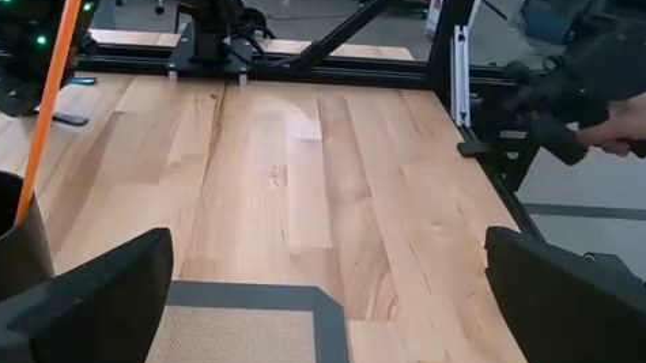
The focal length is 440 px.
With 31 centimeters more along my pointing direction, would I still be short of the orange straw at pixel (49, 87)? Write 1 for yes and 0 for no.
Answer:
0
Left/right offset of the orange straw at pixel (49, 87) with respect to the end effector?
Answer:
Just about 13.4 centimeters to the left.
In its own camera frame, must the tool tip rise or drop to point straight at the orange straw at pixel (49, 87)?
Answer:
Up from the camera's view.
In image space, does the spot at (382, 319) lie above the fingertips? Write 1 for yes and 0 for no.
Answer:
0.
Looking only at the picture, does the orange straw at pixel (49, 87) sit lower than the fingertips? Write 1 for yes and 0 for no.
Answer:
0.
